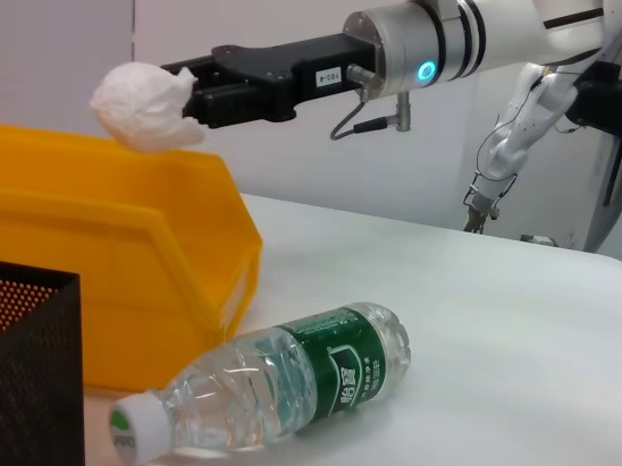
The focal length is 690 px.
Measured end to end, the bottle at <280, 379> is approximately 17.6 cm.
The bottle at <280, 379> and the yellow bin at <160, 238> sit about 9.7 cm from each other.
The bottle at <280, 379> has a width of 5.7 cm.
The camera sees the bottle at <280, 379> at a depth of 35.6 cm.
